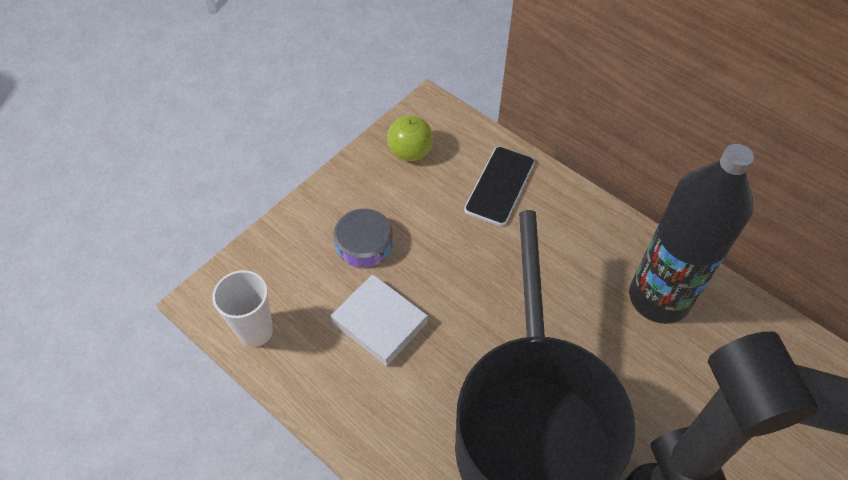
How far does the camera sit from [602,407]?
36.51 inches

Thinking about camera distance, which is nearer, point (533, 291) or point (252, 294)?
point (533, 291)

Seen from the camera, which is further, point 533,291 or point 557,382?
point 557,382

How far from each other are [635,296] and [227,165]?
1299 millimetres

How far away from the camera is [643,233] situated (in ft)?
3.65

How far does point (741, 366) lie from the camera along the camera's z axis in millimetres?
568

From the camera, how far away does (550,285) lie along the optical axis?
106.4cm

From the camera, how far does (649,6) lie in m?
1.20

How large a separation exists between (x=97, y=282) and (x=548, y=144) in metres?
1.12

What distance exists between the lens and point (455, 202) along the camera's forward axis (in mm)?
1142

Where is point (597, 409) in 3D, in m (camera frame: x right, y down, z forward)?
(0.219, 0.214, 0.944)

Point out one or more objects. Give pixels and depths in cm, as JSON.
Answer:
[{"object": "cup", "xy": [242, 301], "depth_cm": 99.7}, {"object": "can", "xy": [363, 237], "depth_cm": 106.5}]

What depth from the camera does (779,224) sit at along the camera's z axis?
1314 millimetres

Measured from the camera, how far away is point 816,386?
570 mm

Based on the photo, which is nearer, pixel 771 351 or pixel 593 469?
pixel 771 351

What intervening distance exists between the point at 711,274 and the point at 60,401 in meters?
1.39

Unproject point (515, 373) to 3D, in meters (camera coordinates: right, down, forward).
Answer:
(0.119, 0.173, 0.970)

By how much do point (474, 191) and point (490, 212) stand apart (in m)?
0.04
